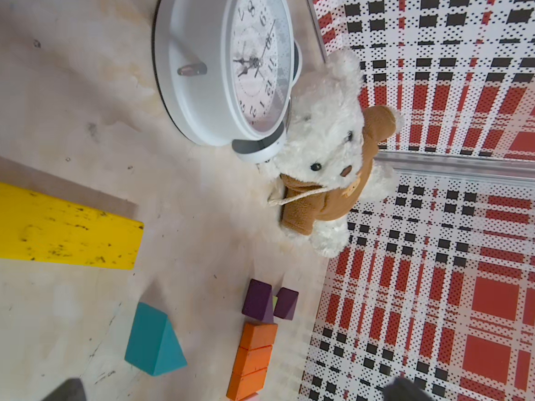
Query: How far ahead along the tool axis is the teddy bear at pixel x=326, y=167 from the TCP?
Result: 256 mm
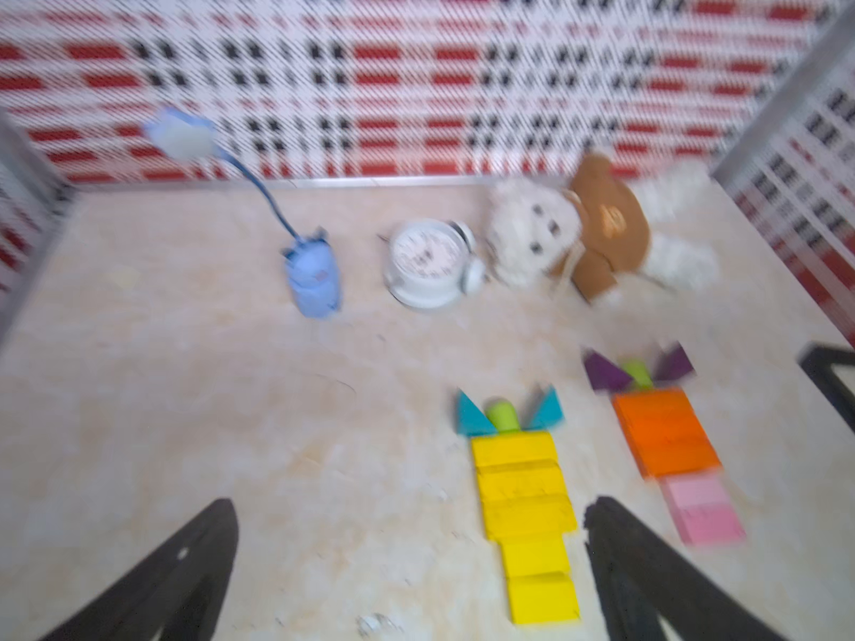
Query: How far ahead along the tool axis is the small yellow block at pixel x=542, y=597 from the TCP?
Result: 120 mm
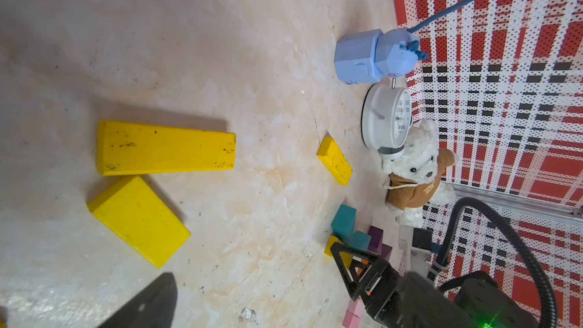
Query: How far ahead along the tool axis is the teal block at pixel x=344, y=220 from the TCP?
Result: 229 mm
